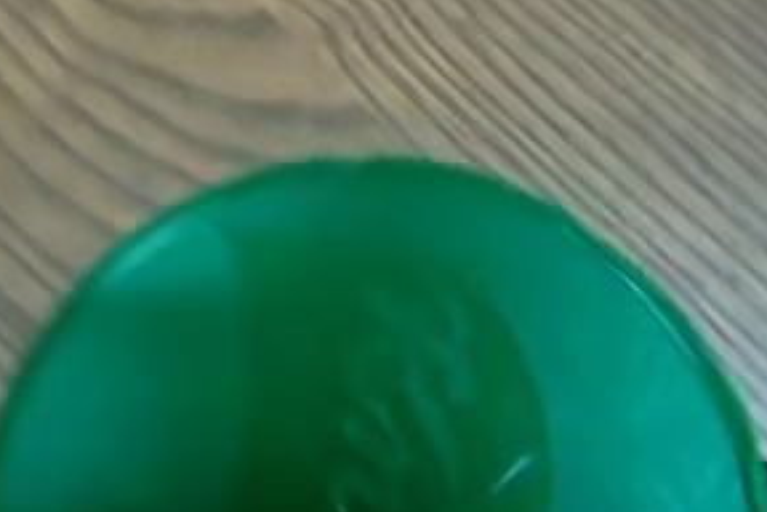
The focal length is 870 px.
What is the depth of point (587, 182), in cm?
16.5
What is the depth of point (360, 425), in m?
0.069
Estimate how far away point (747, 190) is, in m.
0.162
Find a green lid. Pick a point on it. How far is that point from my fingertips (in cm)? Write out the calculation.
Where the fingertips would meet: pixel (296, 487), depth ≈ 9.5 cm
Green lid: pixel (374, 430), depth ≈ 6.8 cm
Forward = object depth - fingertip depth = 6.8 - 9.5 = -2.7 cm
Right of the fingertips ≈ 0.6 cm
Down from the fingertips ≈ -1.4 cm
Distance = √(forward² + right² + down²) = √((-2.7)² + 0.6² + (-1.4)²) = 3.1 cm
